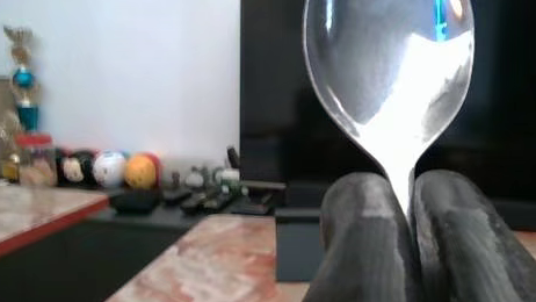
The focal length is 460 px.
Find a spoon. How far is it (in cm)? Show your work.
Position in the image: (386, 47)
Edge pixels: (308, 69), (471, 69)
Span in pixels = 471 - 308 = 163 px
Physical span ~ 4.0 cm
Depth = focal length * physical span / span in pixels = 460 * 4.0 / 163 = 11.3 cm
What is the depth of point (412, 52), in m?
0.109
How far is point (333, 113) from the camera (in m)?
0.110
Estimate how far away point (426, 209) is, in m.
0.081
